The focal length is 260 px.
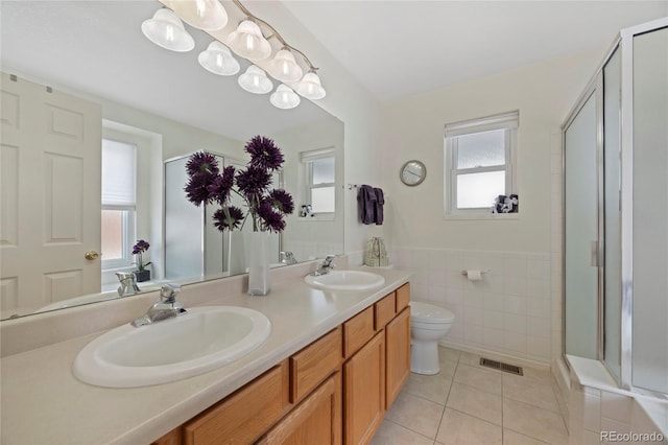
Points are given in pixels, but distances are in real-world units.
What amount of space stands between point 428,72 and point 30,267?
2582 mm

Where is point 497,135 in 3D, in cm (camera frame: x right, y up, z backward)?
(143, 76, -226)

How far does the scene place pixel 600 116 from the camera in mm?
1290

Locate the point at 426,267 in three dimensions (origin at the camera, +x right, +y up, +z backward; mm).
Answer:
(871, -428, -2434)

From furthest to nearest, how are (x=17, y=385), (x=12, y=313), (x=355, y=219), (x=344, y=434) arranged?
(x=355, y=219)
(x=344, y=434)
(x=12, y=313)
(x=17, y=385)

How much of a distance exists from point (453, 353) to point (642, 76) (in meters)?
2.10

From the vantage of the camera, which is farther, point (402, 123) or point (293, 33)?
point (402, 123)

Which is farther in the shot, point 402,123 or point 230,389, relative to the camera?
point 402,123

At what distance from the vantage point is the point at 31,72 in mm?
703

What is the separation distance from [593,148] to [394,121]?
1.58 meters

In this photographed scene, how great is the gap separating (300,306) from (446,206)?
1861 mm

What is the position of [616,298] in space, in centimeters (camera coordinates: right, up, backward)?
(122, -33, -111)

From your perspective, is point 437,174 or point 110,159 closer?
point 110,159

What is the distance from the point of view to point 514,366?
2.03 meters

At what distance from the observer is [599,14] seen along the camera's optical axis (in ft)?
5.16

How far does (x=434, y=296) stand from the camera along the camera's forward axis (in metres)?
2.39

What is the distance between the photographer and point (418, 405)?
1.60 m

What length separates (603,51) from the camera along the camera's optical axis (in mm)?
1827

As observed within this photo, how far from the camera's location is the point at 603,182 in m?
1.28

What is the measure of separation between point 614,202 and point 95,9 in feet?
6.95

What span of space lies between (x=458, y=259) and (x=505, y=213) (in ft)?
1.74

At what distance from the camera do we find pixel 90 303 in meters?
0.77

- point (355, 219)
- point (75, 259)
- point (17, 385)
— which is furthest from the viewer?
point (355, 219)
